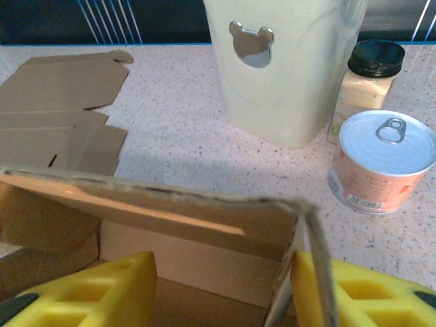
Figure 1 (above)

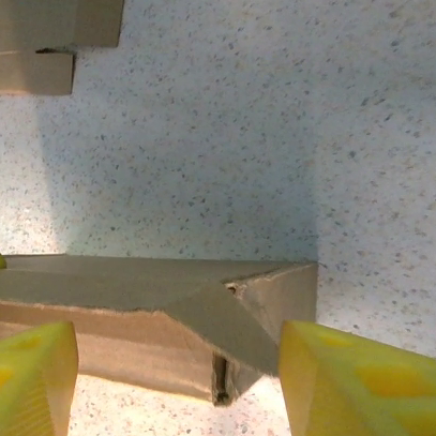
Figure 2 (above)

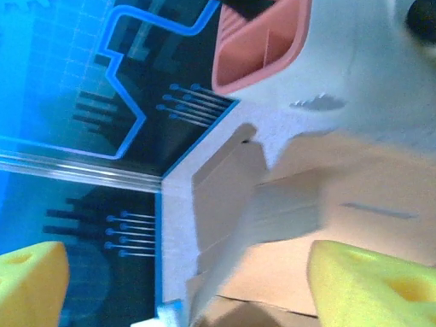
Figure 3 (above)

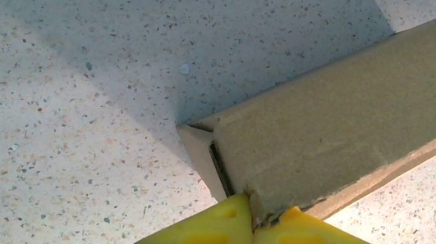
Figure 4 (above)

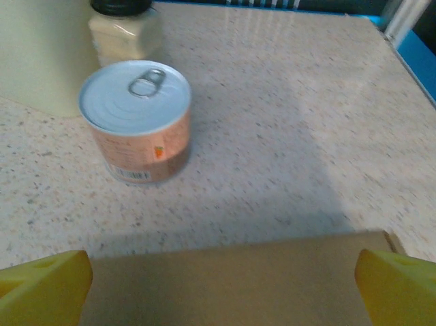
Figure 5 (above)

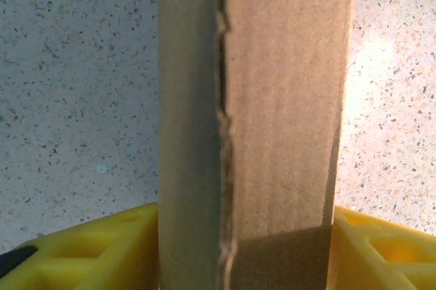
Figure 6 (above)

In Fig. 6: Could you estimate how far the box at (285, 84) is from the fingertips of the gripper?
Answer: roughly 5.2 centimeters
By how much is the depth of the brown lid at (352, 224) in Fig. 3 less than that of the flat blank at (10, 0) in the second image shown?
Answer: 20.7 centimeters
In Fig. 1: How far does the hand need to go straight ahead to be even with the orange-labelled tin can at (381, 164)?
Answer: roughly 12.1 centimeters
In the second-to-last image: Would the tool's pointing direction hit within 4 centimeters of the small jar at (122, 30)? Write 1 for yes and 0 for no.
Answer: 0
